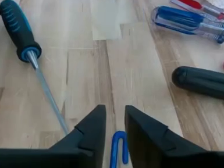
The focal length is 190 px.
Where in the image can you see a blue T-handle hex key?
(114, 151)

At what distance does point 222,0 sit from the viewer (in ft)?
1.08

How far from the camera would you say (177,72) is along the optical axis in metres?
0.22

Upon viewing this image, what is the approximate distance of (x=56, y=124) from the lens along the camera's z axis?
21.1cm

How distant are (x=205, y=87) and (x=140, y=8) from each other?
0.18m

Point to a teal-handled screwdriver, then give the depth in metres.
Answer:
(20, 22), 0.257 metres

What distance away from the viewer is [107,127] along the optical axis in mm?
210

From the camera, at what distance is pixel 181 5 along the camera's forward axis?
30.8 cm

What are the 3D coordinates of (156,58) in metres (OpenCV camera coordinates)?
(0.061, -0.034, 0.262)

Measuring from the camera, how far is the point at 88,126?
7.6 cm

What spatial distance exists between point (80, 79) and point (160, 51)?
4.69 inches

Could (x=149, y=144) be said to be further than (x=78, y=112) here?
No

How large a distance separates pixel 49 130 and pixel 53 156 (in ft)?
0.61

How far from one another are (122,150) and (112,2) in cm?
25.0

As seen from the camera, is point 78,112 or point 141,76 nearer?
point 78,112

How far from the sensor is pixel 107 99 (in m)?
0.23

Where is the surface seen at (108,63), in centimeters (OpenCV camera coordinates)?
(-0.5, -2.8, 25.8)

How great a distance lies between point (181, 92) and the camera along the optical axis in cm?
23.5

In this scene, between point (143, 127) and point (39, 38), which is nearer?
point (143, 127)
